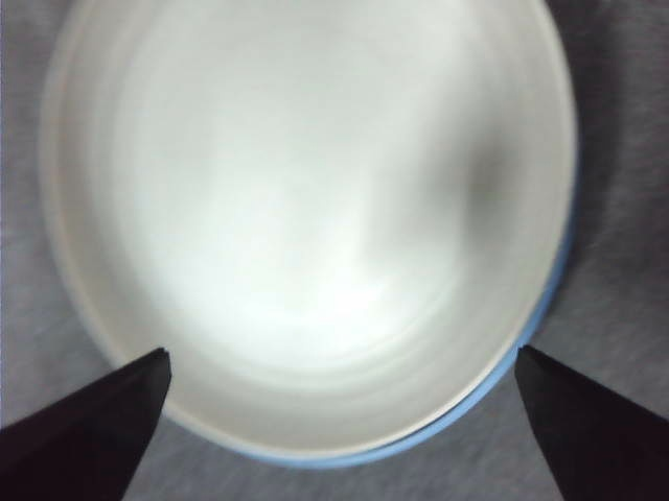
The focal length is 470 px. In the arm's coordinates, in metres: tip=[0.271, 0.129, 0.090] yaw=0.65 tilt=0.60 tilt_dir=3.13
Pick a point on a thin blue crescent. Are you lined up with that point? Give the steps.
Thin blue crescent: pixel (489, 384)
Where the gripper would land if it went straight down: (419, 326)
Error right in the image ≈ 0.028 m
Error up in the image ≈ -0.013 m
Image right, in the arm's axes = (cos(yaw), sin(yaw)) = (cos(0.65), sin(0.65)) = (0.796, 0.605)
Image up, in the arm's axes = (-sin(yaw), cos(yaw)) = (-0.605, 0.796)
Move = error right × image right + error up × image up = 0.028 × (0.796, 0.605) + (-0.013) × (-0.605, 0.796) = (0.030, 0.007) m
New position = tip + move = (0.271, 0.129) + (0.030, 0.007) = (0.301, 0.136) m
Distance to move = √(0.030² + 0.007²) = 0.031 m
Lined up (within 0.02 m)? 0.031 ≥ 0.02, so no
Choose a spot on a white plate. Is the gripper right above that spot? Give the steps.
White plate: pixel (315, 209)
Where the gripper would land if it went straight down: (419, 326)
Error right in the image ≈ -0.047 m
Error up in the image ≈ 0.044 m
Image right, in the arm's axes = (cos(yaw), sin(yaw)) = (cos(0.65), sin(0.65)) = (0.796, 0.605)
Image up, in the arm's axes = (-sin(yaw), cos(yaw)) = (-0.605, 0.796)
Move = error right × image right + error up × image up = -0.047 × (0.796, 0.605) + 0.044 × (-0.605, 0.796) = (-0.064, 0.007) m
New position = tip + move = (0.271, 0.129) + (-0.064, 0.007) = (0.207, 0.136) m
Distance to move = √((-0.064)² + 0.007²) = 0.064 m
Lined up (within 0.02 m)? 0.064 ≥ 0.02, so no
